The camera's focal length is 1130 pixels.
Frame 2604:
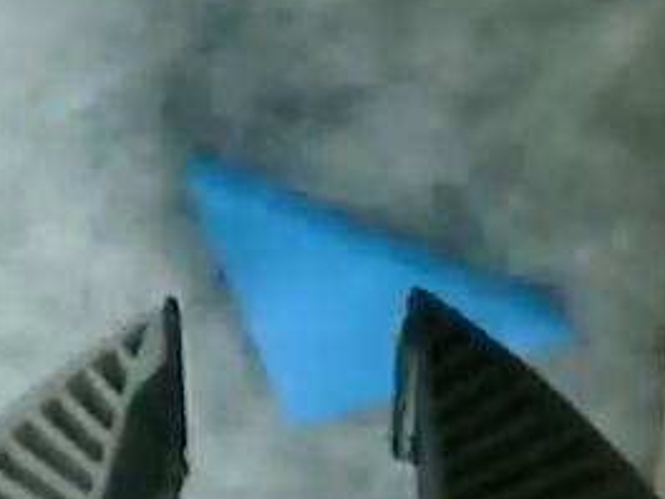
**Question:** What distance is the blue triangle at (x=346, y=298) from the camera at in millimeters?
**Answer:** 124mm

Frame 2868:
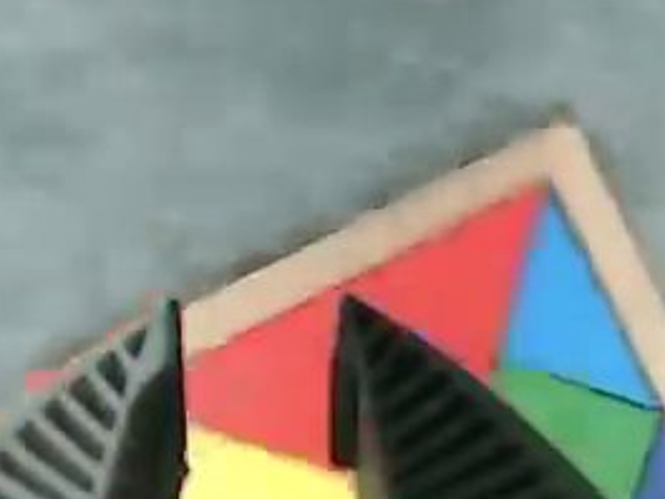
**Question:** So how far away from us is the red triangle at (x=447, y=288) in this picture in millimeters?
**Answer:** 228mm

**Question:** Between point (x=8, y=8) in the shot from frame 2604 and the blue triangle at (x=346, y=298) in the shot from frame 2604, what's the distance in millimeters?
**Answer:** 46mm

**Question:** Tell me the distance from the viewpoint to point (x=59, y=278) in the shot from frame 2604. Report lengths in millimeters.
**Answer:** 126mm

